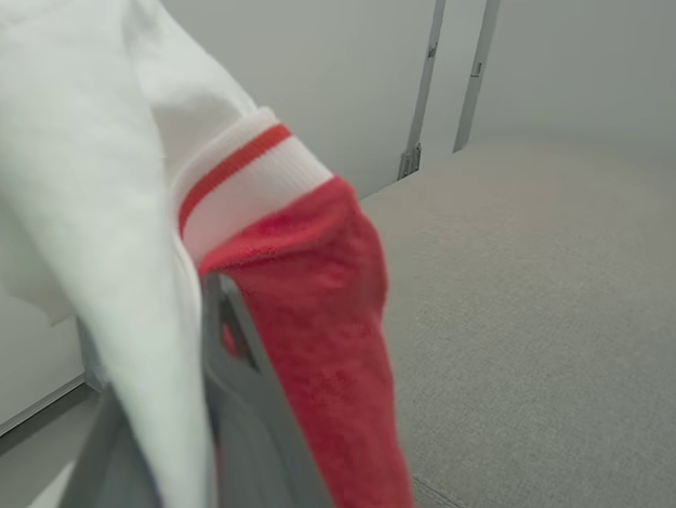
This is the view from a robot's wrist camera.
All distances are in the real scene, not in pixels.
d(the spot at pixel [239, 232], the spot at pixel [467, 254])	627 mm
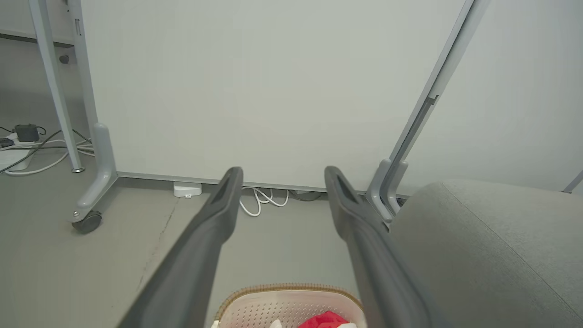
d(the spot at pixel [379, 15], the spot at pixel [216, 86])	480 mm
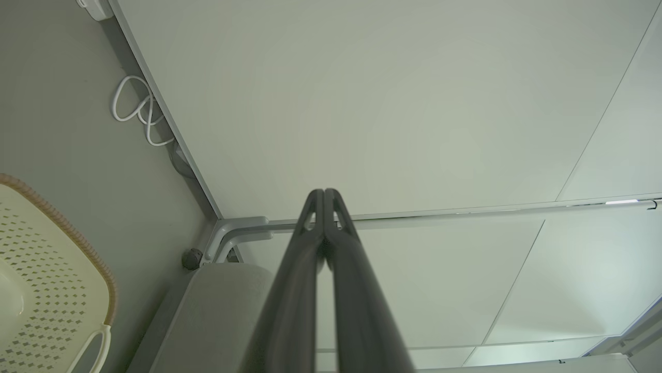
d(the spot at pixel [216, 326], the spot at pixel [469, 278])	986 mm
